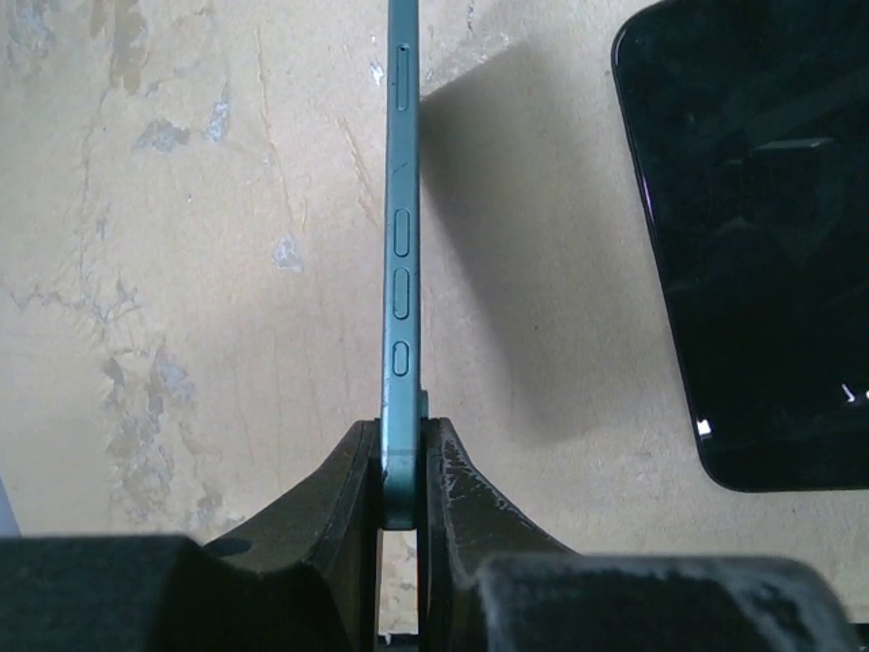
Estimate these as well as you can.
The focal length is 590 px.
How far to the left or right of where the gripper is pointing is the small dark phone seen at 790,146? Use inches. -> Should be 4.0in to the right.
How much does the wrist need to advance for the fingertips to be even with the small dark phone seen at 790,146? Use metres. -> Roughly 0.059m.
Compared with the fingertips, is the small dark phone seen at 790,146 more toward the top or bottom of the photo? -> The small dark phone seen at 790,146 is closer to the top edge than the fingertips.
